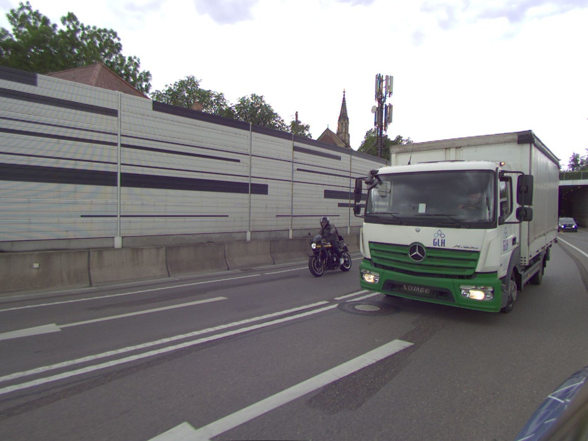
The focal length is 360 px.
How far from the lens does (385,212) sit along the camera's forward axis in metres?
6.64

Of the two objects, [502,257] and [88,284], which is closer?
[502,257]

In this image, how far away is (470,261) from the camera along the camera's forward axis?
226 inches

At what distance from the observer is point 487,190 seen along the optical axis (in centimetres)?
678

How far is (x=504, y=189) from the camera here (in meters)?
5.72

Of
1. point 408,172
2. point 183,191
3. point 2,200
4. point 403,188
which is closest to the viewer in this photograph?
point 408,172

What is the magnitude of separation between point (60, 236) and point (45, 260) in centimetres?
156

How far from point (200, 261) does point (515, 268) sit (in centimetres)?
775

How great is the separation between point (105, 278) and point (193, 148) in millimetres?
5106

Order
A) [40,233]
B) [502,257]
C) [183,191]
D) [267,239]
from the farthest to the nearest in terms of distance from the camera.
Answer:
[267,239]
[183,191]
[40,233]
[502,257]

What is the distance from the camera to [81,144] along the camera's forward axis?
939cm

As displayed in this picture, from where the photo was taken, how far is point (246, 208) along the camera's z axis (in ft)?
45.1

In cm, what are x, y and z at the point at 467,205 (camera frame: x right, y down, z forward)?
(285, -24, 626)

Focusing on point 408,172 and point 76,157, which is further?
point 76,157

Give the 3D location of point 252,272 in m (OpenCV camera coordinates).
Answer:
(-1.24, 1.50, 10.79)

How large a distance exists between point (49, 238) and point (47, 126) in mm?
2759

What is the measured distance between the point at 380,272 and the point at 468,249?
4.91 feet

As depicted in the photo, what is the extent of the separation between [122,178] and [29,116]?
104 inches

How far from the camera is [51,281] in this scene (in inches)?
305

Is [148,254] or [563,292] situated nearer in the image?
[563,292]

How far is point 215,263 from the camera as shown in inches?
431

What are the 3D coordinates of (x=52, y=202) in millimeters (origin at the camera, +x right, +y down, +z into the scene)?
(-6213, -451, 8955)

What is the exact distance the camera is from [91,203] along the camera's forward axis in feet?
31.6
